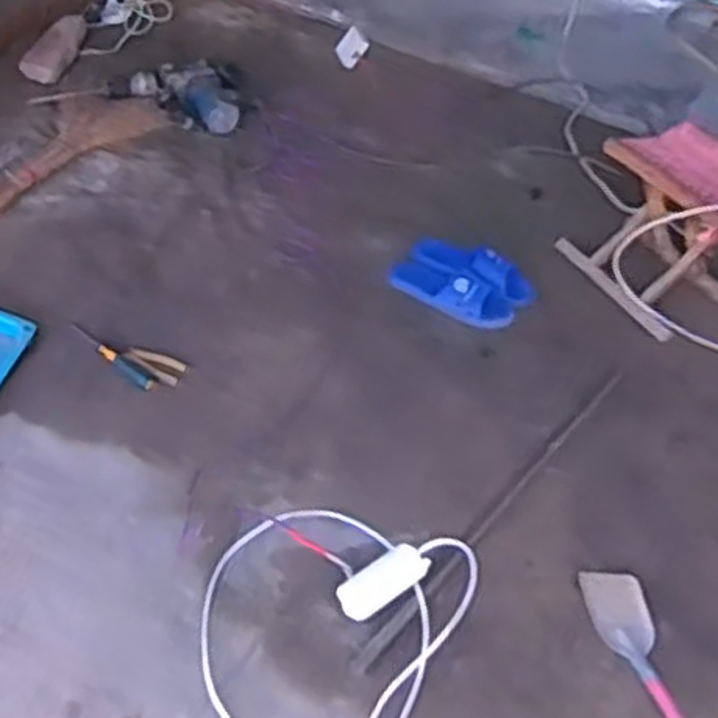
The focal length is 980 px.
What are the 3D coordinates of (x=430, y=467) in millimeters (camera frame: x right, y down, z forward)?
(105, 176, 1694)

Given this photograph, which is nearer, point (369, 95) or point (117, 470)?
point (117, 470)

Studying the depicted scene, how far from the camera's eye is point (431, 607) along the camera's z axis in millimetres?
1491

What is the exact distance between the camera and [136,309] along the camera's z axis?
1783 millimetres

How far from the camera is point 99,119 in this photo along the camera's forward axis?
2.104m

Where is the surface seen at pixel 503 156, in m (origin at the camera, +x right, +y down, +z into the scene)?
(0.320, -0.476, 2.366)

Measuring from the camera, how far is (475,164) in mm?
2324

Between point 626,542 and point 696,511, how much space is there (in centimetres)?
15.7

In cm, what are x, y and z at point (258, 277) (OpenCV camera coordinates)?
(-20.3, -16.3, 192.0)

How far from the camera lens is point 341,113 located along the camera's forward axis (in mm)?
2383

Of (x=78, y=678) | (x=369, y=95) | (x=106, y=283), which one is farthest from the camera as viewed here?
(x=369, y=95)

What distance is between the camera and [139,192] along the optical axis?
1.997 metres

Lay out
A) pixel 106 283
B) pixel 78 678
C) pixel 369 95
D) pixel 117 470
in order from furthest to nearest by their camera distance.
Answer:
pixel 369 95 > pixel 106 283 > pixel 117 470 > pixel 78 678

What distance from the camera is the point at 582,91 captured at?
2.679 meters

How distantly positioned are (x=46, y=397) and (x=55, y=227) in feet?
1.449

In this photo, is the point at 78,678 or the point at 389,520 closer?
the point at 78,678

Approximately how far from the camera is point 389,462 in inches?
66.20

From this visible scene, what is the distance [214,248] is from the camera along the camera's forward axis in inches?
76.69

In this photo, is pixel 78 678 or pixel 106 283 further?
pixel 106 283

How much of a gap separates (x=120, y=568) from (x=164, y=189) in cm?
89.6

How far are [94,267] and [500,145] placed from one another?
3.451ft

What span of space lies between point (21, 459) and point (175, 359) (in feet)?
1.131

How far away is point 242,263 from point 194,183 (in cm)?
25.4
